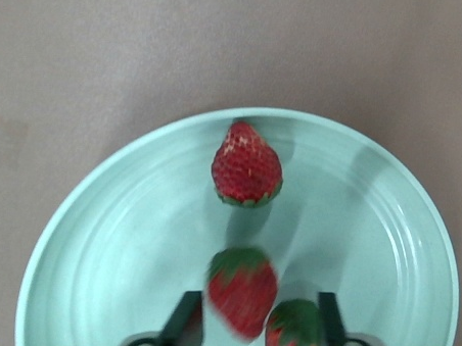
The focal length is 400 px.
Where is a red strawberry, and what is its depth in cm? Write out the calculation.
Location: (245, 168)
Endpoints: (221, 147), (271, 197)
Size in pixels = sqrt((271 - 221)**2 + (197 - 147)**2) = 71 px
True size ~ 3.0 cm
Depth = focal length * true size / size in pixels = 400 * 3.0 / 71 = 16.9 cm
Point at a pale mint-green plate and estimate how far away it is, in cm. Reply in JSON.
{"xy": [353, 228], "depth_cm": 19.9}
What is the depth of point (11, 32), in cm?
16.9
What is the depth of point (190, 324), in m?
0.141
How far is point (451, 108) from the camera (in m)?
0.207
